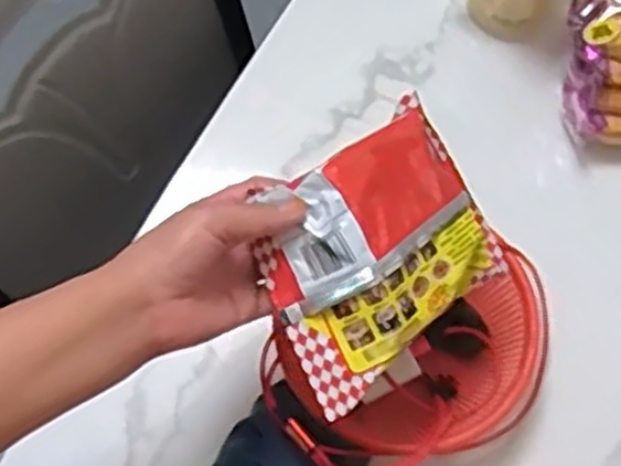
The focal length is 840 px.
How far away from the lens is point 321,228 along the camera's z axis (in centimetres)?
46.6

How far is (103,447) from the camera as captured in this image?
2.000ft

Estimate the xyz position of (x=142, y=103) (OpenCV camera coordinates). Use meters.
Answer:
(-0.157, -0.121, 0.783)

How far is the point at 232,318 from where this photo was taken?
46.7cm

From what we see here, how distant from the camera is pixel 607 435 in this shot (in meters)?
0.614

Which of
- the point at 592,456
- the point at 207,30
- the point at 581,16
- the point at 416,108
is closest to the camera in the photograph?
the point at 416,108

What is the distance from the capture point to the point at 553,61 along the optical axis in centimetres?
72.6

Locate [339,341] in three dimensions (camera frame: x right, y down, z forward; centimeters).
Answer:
(1.6, 6.1, 47.3)

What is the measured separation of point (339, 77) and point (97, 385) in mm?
389

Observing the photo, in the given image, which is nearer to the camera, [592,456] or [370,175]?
[370,175]

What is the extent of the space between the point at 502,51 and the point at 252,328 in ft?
1.059

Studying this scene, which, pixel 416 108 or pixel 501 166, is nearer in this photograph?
pixel 416 108

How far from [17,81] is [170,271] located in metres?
0.293

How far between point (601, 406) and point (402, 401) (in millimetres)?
152

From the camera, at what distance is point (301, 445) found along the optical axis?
0.544 metres

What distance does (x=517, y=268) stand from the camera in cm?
59.7

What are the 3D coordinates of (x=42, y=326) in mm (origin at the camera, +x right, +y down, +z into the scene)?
(-131, 46, 406)

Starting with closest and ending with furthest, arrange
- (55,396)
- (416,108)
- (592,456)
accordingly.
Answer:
(55,396), (416,108), (592,456)

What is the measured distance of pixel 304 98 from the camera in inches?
28.25

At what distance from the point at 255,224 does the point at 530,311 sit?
237 millimetres

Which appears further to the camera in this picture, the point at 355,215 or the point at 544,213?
the point at 544,213

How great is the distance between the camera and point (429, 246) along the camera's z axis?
0.505m

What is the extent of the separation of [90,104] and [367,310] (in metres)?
0.367
